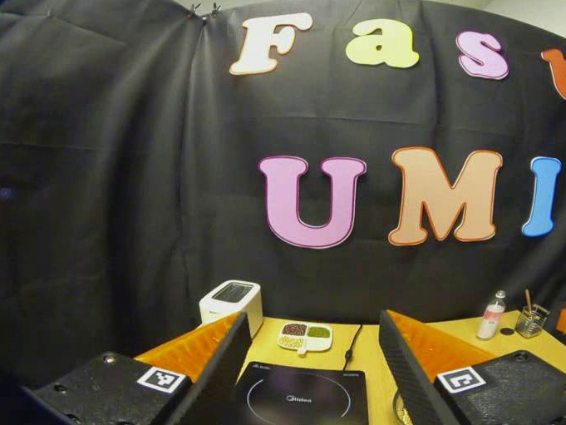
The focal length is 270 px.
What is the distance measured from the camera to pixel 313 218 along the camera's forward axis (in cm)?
72.3

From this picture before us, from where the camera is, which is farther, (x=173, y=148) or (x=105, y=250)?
(x=173, y=148)

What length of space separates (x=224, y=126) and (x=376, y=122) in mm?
442

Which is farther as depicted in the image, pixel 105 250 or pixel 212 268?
pixel 212 268

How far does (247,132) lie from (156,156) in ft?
0.958

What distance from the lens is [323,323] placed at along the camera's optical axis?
0.763 meters

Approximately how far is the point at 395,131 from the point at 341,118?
153 mm

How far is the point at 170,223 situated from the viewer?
793 mm

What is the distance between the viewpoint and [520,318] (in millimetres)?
510

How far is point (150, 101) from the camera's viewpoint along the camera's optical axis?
0.678 m

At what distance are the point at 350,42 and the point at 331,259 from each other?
0.738 m

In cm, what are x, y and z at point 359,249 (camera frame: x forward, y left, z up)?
(70.4, -20.8, -11.9)

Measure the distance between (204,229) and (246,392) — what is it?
1.799ft

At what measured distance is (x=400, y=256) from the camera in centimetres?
67.9

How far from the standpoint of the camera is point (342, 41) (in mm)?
625

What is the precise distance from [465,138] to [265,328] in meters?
0.857

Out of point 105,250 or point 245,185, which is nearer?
point 105,250

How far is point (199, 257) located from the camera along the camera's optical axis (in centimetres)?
82.9

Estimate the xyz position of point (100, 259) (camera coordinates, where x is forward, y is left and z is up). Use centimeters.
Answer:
(57.0, 48.2, -14.6)

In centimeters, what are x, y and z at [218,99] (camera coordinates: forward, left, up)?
(74.2, 21.2, 39.3)

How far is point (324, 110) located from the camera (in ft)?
2.204
